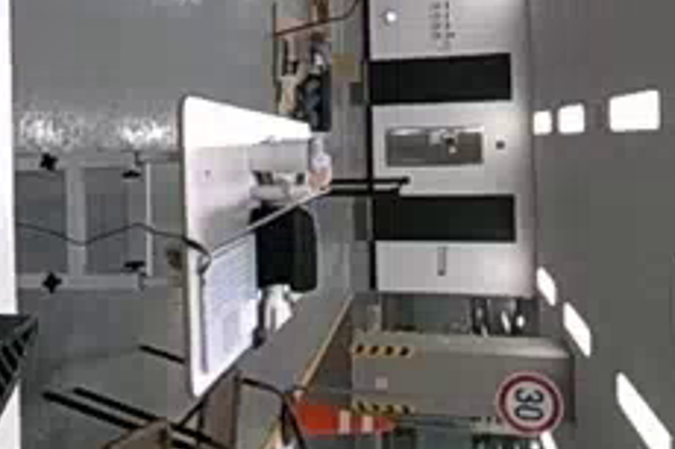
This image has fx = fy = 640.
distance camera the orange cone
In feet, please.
15.4 feet
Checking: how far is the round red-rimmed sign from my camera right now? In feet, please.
15.0 feet
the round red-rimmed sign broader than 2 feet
no
